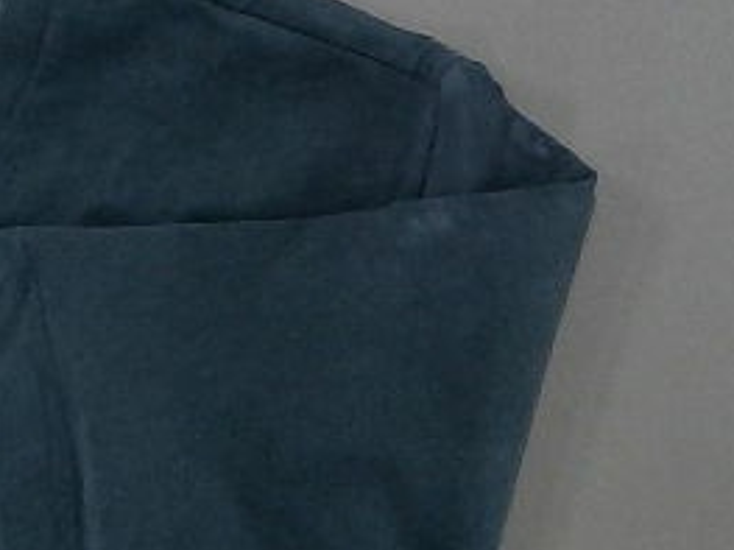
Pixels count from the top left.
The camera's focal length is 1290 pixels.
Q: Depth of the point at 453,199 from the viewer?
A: around 12.5 in
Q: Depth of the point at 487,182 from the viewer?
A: around 12.6 in
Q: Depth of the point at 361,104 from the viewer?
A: around 13.3 in
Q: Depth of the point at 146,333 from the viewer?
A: around 13.6 in
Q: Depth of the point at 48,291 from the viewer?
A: around 14.2 in
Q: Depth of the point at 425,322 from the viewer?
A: around 12.7 in
